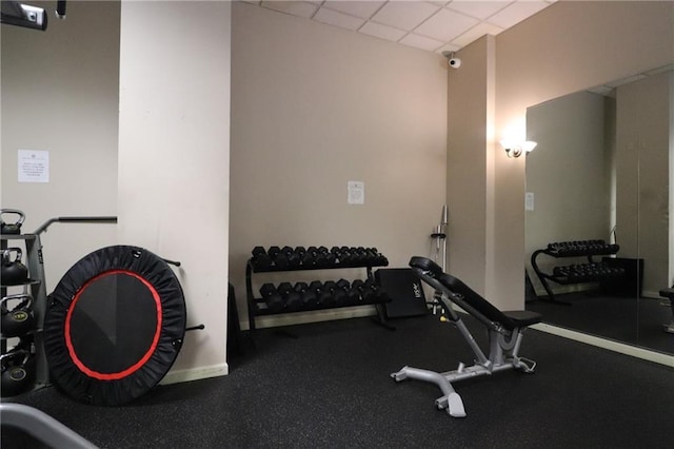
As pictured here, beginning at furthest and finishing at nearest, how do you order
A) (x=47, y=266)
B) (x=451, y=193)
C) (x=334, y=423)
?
(x=451, y=193) > (x=47, y=266) > (x=334, y=423)

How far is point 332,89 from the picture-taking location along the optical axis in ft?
12.6

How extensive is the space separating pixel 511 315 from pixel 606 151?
6.66ft

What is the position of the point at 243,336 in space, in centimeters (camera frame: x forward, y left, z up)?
(307, 85, -102)

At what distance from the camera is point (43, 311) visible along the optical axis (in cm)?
215

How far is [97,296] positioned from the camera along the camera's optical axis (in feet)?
6.72

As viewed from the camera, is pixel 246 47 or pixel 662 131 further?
pixel 246 47

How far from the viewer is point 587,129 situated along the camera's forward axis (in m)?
3.33

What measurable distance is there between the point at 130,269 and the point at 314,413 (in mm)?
1415

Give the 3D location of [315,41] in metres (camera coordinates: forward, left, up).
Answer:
(3.76, 0.24, 2.04)

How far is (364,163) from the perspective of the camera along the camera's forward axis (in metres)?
4.06

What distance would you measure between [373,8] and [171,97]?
7.92 ft

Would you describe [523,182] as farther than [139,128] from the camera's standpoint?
Yes

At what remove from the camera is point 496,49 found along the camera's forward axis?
4008 millimetres

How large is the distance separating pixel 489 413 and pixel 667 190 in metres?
2.41

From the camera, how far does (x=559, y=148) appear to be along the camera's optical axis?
3619 mm

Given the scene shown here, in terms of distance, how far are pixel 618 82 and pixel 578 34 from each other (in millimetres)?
640

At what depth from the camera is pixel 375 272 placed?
4.00 meters

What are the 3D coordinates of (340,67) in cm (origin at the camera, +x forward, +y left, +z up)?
(390, -4, 181)

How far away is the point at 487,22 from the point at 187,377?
14.7 ft

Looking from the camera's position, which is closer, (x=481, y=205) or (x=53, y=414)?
(x=53, y=414)

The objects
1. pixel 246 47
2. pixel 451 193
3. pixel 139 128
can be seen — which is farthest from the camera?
pixel 451 193

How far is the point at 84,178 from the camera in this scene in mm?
2875
